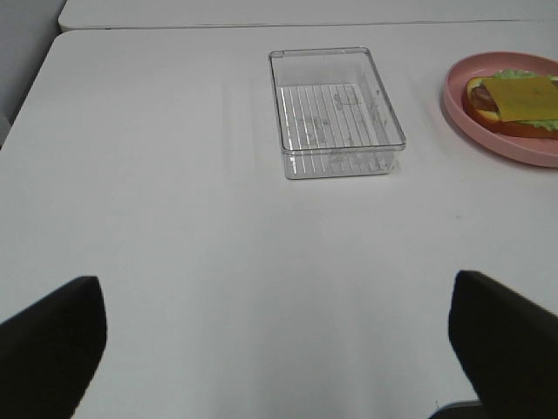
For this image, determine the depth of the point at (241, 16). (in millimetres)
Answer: 711 millimetres
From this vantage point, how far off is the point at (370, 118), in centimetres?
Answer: 54.8 centimetres
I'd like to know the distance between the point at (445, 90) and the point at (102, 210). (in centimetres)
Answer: 43.6 centimetres
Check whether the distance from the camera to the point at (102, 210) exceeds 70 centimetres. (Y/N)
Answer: N
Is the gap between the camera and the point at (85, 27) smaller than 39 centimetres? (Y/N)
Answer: N
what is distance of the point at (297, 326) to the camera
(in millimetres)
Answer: 368 millimetres
